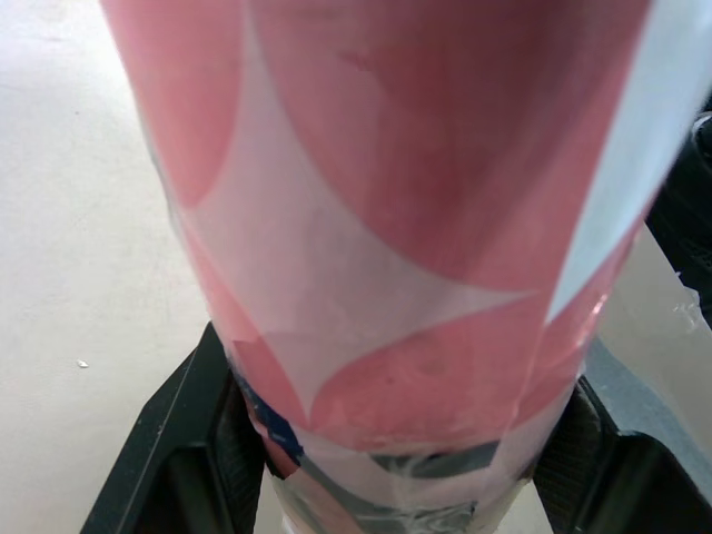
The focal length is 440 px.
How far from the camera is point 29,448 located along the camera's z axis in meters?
0.097

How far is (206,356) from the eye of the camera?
6.9 centimetres

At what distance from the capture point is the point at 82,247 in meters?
0.126

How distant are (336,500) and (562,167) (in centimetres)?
5.3

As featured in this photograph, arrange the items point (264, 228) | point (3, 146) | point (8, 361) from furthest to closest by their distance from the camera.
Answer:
point (3, 146), point (8, 361), point (264, 228)

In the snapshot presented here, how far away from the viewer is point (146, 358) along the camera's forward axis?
0.366 feet

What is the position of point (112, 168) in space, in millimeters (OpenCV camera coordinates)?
(-80, -32, 141)

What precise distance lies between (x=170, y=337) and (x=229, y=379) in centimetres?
5.9

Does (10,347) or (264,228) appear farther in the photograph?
(10,347)

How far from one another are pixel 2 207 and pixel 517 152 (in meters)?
0.148

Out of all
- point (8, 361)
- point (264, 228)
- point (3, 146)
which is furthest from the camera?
point (3, 146)

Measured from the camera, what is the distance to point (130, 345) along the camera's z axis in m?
0.113

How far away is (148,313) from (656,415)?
0.114m

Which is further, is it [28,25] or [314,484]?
[28,25]

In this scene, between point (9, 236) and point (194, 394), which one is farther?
point (9, 236)

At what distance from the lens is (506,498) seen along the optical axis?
69 mm

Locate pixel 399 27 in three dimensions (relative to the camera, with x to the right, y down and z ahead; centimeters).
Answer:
(0.4, -2.1, 3.8)

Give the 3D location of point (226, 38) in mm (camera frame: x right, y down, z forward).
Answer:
(-13, -22, 42)

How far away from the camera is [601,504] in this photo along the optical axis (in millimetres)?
62

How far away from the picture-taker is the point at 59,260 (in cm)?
12.2

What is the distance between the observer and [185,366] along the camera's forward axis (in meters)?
0.068

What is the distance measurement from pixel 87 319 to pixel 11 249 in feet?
0.109
